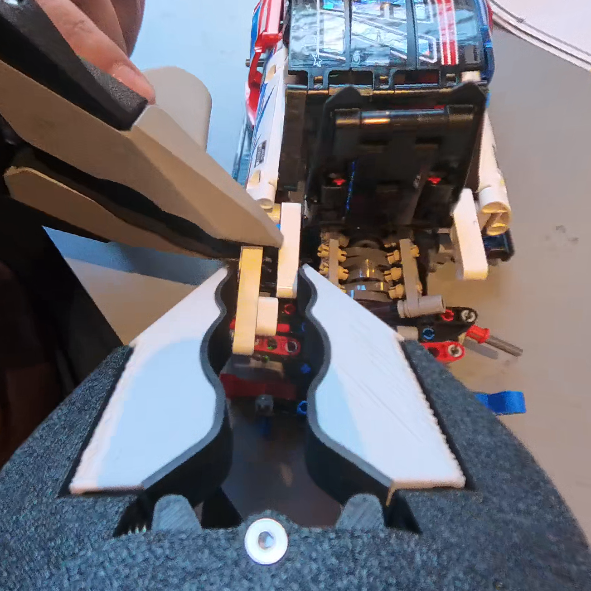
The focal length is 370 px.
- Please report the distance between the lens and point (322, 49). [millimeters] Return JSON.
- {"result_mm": 142}
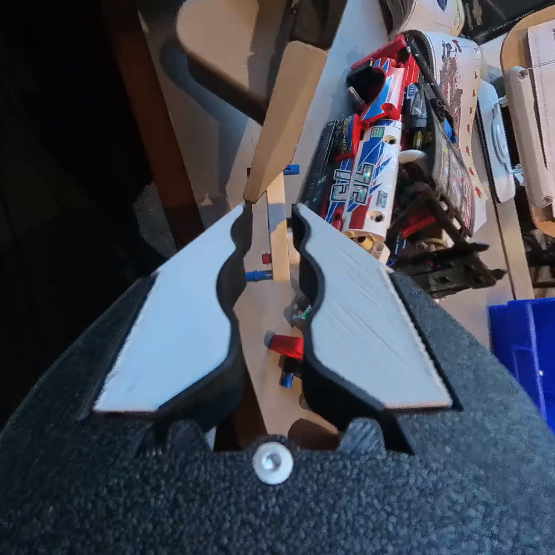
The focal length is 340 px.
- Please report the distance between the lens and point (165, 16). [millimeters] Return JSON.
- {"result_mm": 159}
